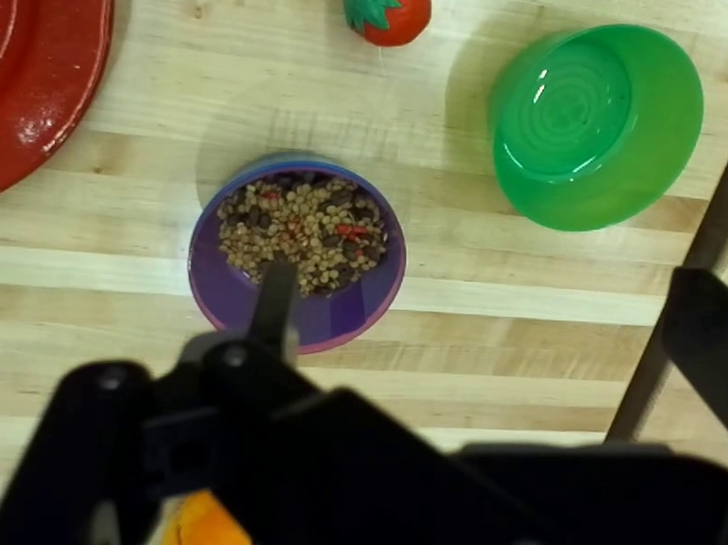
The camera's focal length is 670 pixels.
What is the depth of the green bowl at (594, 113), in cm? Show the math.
Actual size ≈ 11.2 cm
Edge pixels: (582, 30), (612, 223)
Size in the image = sqrt((612 - 582)^2 + (223 - 30)^2) = 195 px
Distance = focal length * actual size / size in the image = 670 * 11.2 / 195 = 38.5 cm
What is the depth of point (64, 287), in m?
0.41
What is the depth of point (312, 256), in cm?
38.1
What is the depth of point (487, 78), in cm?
38.6
